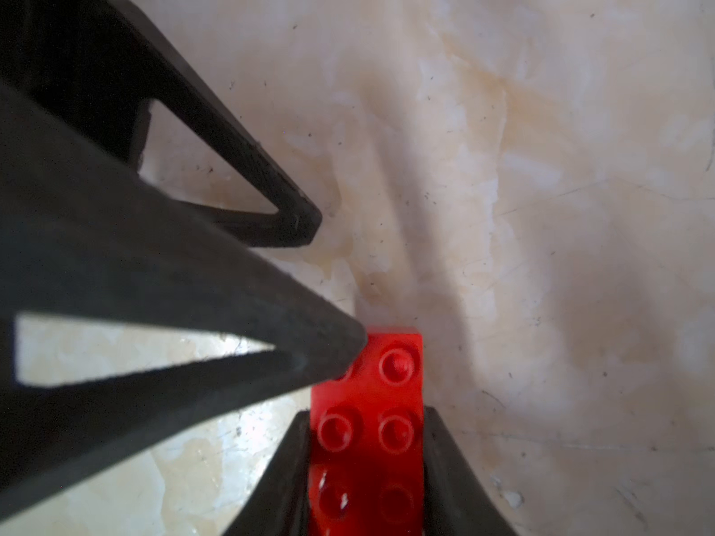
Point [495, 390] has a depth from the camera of 4.5 inches.
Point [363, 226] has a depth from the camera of 4.8 inches.
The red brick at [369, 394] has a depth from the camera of 3.2 inches.
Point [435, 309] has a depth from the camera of 4.6 inches.
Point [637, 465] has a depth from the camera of 4.3 inches.
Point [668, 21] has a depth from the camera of 4.6 inches.
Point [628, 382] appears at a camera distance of 4.4 inches.
